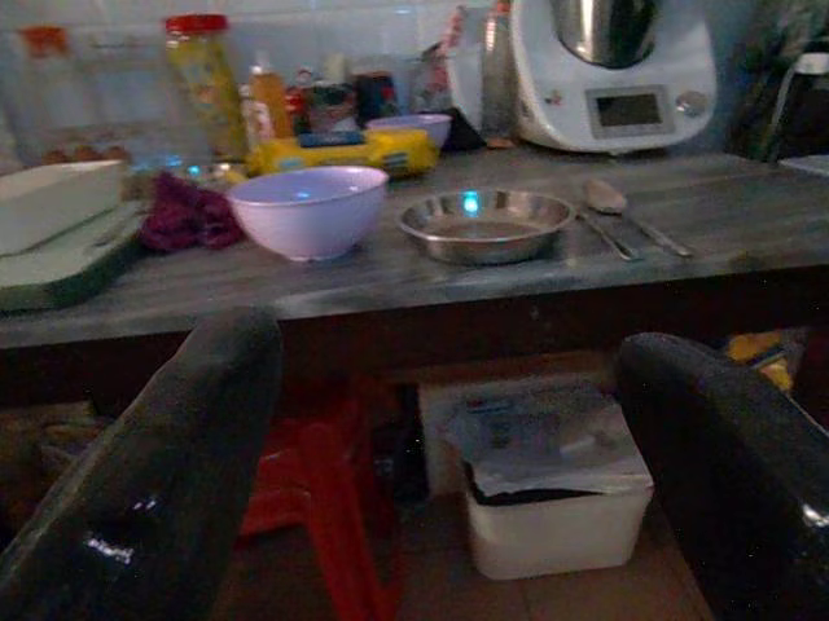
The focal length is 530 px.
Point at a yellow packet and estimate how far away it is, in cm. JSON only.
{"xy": [343, 150], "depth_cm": 69.1}
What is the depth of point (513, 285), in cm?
41.5
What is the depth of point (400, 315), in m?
0.42
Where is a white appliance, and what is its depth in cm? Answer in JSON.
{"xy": [613, 71], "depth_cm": 78.2}
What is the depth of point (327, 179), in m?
0.52
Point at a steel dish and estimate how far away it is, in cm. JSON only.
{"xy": [485, 224], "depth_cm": 51.0}
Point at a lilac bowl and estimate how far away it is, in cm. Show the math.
Location: (307, 208)
Opposite edges: (239, 224), (382, 205)
Span in pixels = sqrt((382 - 239)**2 + (224 - 205)**2) = 144 px
Actual span ~ 12.1 cm
Depth = focal length * actual span / span in pixels = 530 * 12.1 / 144 = 44.5 cm
